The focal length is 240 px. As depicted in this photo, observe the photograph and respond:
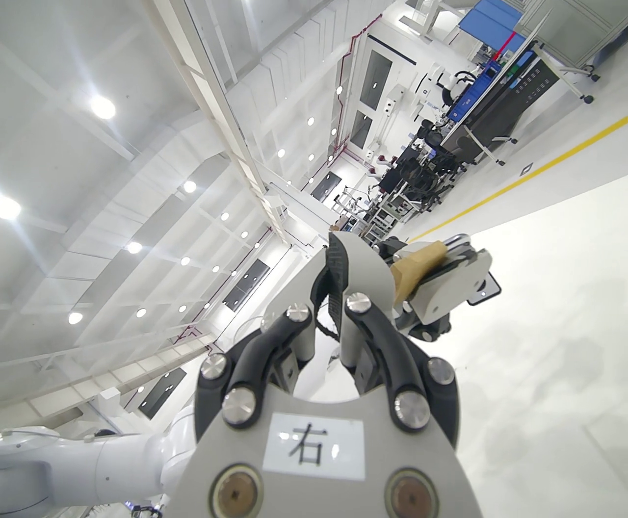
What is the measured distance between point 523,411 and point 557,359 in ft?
0.221

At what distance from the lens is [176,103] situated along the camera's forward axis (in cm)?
340.8

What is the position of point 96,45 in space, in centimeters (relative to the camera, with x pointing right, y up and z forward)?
(-224.9, 209.8, 216.4)

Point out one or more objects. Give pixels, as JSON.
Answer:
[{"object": "padlock", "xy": [416, 274]}]

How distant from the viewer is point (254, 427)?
0.063 metres

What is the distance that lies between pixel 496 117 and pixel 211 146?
4.116 metres

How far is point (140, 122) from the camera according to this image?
3.063 metres

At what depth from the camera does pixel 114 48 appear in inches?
91.83

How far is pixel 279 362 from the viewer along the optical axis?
88 mm

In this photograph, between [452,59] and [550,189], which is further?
[452,59]

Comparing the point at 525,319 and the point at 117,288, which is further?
the point at 117,288

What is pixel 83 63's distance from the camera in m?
2.123

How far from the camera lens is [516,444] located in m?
0.207

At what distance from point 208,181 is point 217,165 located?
1.216 feet

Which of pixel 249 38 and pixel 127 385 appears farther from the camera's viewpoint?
pixel 127 385

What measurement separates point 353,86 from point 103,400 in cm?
932.0

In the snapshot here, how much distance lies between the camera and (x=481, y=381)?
11.74 inches

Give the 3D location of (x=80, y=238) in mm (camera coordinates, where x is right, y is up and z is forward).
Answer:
(-3095, 98, 2957)
